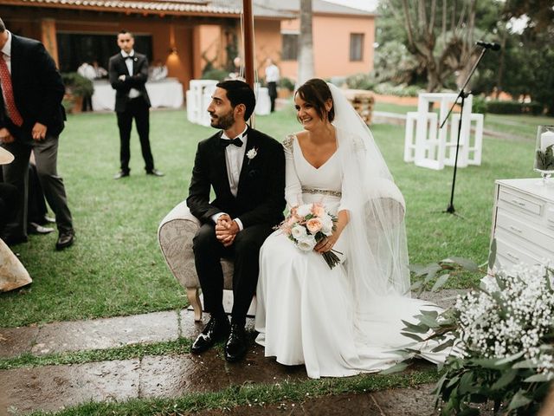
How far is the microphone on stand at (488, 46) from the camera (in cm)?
569.9
